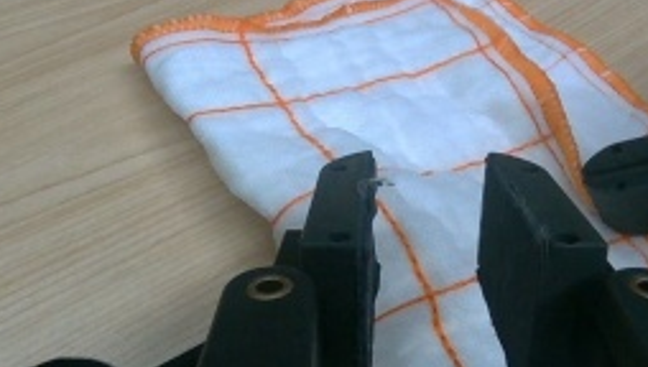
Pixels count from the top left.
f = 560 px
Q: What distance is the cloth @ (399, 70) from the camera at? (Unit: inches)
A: Depth: 8.5 in.
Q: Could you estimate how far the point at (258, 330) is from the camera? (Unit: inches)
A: It's roughly 2.5 in from the lens.
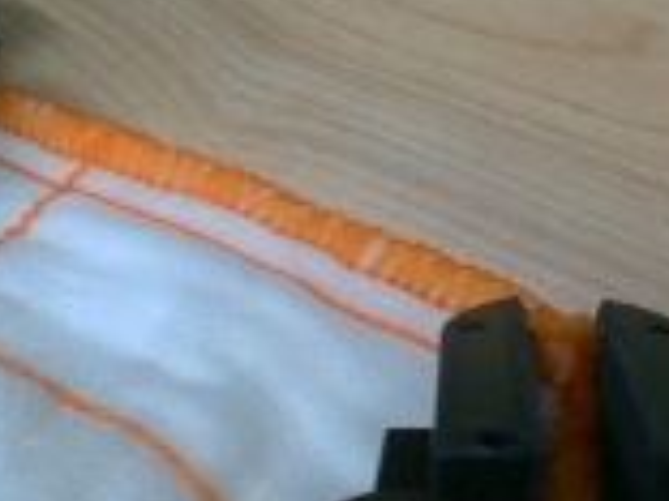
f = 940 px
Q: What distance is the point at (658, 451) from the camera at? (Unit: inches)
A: Depth: 2.8 in.
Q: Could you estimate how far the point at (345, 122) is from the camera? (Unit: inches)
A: It's roughly 5.8 in from the lens.
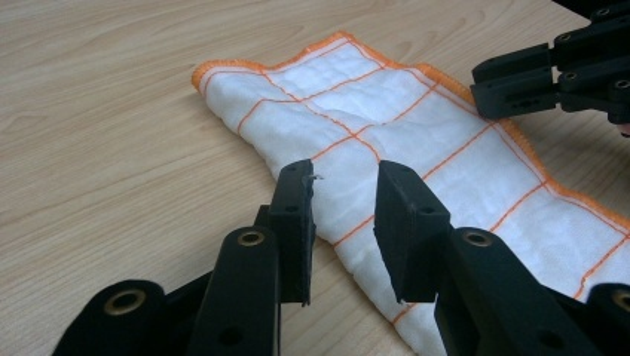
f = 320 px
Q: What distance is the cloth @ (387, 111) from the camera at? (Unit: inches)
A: Depth: 8.2 in.
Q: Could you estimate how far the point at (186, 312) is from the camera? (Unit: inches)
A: It's roughly 2.6 in from the lens.
